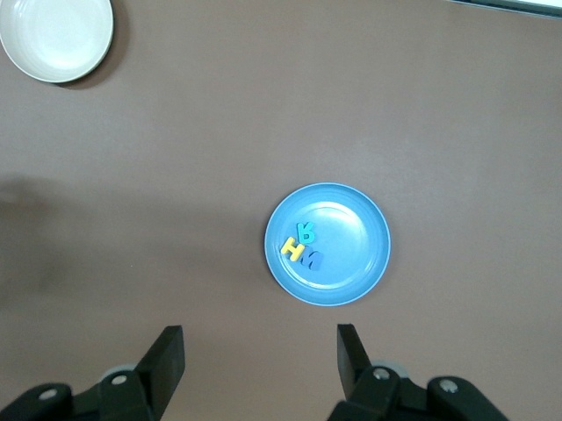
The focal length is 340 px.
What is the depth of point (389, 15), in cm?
53.4
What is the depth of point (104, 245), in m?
0.59
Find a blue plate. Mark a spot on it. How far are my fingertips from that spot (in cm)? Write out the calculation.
Where the fingertips would meet: at (260, 335), depth ~ 16.4 cm
Blue plate: at (327, 232), depth ~ 55.3 cm
Ahead = object depth - fingertip depth = 55.3 - 16.4 = 38.9 cm
Right of the fingertips ~ 8.2 cm
Down from the fingertips ~ -2.6 cm
Distance = sqrt(ahead**2 + right**2 + down**2) = sqrt(38.9**2 + 8.2**2 + (-2.6)**2) = 39.8 cm
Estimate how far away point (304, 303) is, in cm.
56.7
